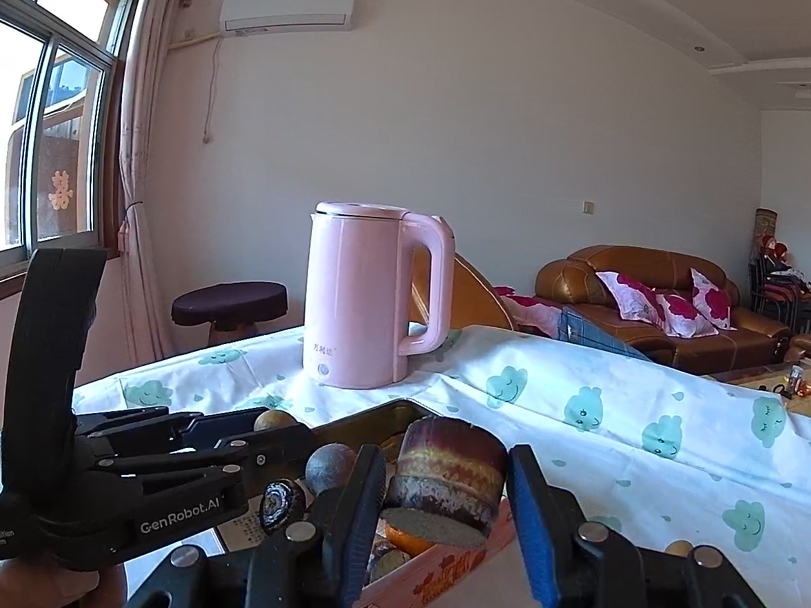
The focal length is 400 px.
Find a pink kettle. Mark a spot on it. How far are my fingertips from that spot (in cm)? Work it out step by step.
Where the fingertips would meet: at (445, 462), depth ~ 12.9 cm
Pink kettle: at (360, 343), depth ~ 45.7 cm
Forward = object depth - fingertip depth = 45.7 - 12.9 = 32.8 cm
Right of the fingertips ~ -9.7 cm
Down from the fingertips ~ -4.8 cm
Distance = sqrt(forward**2 + right**2 + down**2) = sqrt(32.8**2 + (-9.7)**2 + (-4.8)**2) = 34.5 cm
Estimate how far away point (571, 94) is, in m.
2.269
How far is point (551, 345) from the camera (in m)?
0.467
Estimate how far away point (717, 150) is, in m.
2.742
